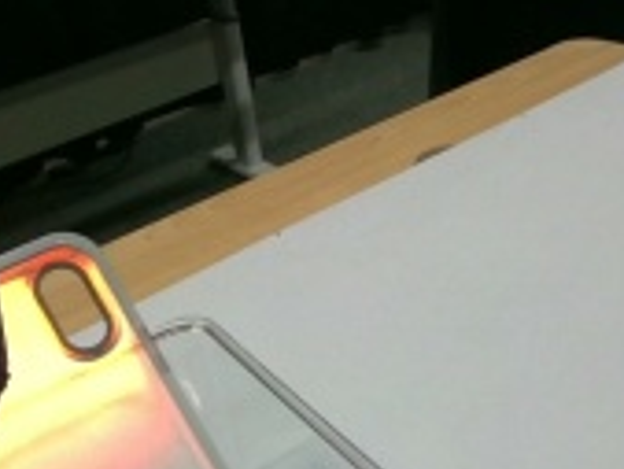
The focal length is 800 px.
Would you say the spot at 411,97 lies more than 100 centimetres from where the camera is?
yes
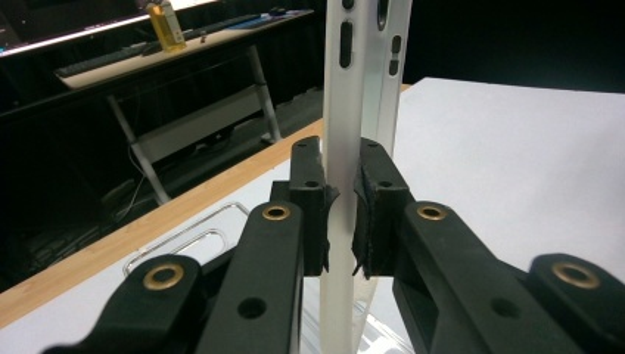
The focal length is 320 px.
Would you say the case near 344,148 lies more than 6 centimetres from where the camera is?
yes
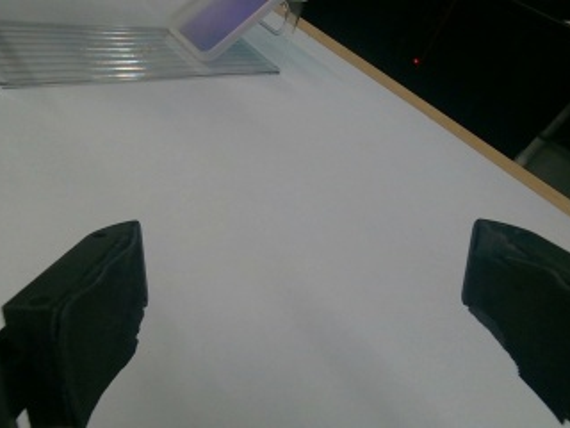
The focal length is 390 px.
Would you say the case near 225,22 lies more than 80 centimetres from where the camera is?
no
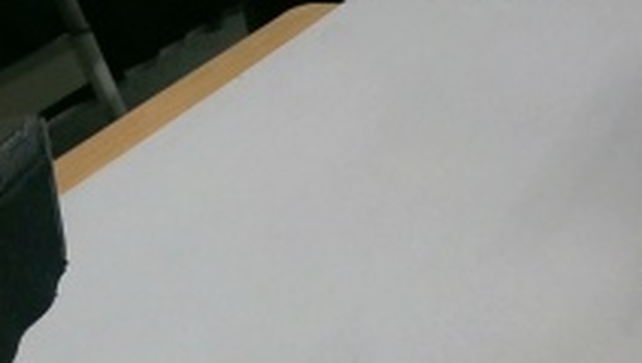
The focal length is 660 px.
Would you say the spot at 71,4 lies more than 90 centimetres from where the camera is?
yes
